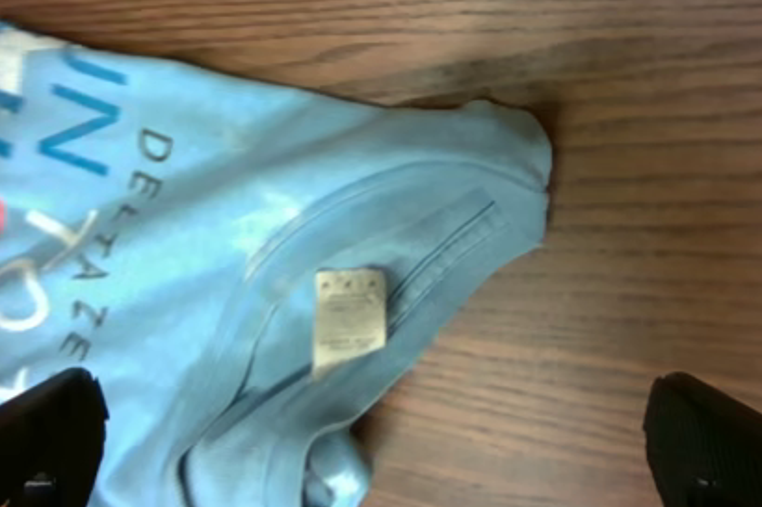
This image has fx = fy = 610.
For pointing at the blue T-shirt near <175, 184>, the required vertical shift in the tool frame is down.
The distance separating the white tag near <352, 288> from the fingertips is 134 millimeters.
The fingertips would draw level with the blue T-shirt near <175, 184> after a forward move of 155 millimeters.
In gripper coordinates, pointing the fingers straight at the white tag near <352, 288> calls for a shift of 9 millimeters to the left and 60 millimeters down.
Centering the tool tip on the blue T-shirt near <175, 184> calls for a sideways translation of 83 millimeters to the left.
